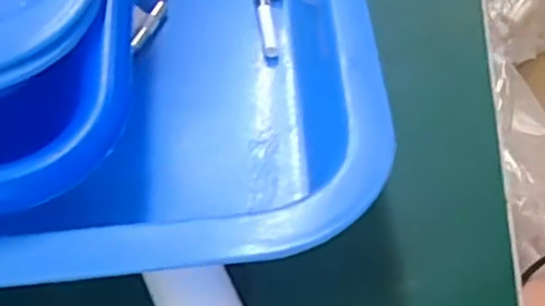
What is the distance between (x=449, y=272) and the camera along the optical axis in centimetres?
21.3

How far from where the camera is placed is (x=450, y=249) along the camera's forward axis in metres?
0.218

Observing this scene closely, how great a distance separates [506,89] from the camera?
0.547m

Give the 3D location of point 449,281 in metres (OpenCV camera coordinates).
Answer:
(0.054, 0.039, 0.211)

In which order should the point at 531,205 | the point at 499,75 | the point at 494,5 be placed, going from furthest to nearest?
1. the point at 494,5
2. the point at 499,75
3. the point at 531,205

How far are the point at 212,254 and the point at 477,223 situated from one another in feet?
0.341

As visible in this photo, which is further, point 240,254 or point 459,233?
point 459,233

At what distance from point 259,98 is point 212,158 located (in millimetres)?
28

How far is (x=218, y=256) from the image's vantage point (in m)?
0.157

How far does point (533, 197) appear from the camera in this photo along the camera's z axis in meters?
0.481

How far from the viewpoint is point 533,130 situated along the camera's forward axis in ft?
2.197

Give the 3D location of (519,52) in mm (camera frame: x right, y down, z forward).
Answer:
(410, -166, 1131)

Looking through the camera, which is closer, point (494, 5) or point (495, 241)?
point (495, 241)

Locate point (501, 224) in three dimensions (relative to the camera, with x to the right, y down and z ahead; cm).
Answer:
(7.4, 2.3, 22.3)

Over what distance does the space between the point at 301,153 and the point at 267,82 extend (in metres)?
0.035

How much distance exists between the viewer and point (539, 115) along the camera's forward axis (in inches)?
26.89

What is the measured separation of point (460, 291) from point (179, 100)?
0.345 ft

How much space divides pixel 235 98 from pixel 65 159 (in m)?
0.071

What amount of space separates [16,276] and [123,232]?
0.91 inches

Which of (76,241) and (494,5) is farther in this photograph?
(494,5)

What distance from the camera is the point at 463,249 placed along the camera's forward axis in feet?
0.717

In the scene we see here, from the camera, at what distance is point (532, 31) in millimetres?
1147

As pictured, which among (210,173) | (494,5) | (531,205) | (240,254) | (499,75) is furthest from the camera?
(494,5)
